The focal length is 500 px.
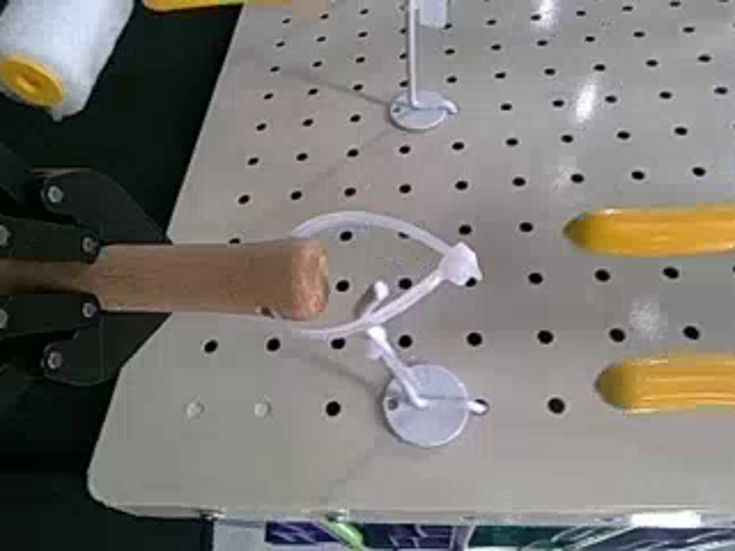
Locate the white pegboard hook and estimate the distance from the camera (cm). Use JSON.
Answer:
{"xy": [426, 407], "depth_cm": 19.1}

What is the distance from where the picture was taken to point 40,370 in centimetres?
10.2

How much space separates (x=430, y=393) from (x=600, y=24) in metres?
0.27

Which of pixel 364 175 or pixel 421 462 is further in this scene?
pixel 364 175

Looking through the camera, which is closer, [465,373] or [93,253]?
[93,253]

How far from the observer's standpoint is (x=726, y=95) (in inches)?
10.46

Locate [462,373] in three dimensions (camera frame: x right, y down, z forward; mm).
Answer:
(39, 40, 201)

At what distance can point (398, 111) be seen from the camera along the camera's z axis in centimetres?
29.1

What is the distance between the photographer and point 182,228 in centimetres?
26.5

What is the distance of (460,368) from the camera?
202 mm

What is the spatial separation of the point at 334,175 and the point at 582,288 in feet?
0.46

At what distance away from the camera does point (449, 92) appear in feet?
0.97

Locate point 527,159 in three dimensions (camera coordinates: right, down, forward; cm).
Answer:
(8.4, -6.1, 25.9)

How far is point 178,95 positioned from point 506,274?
0.911ft

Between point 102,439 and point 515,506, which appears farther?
point 102,439

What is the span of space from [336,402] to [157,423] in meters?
0.07

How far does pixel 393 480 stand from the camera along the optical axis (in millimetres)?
182

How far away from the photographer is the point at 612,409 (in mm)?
185
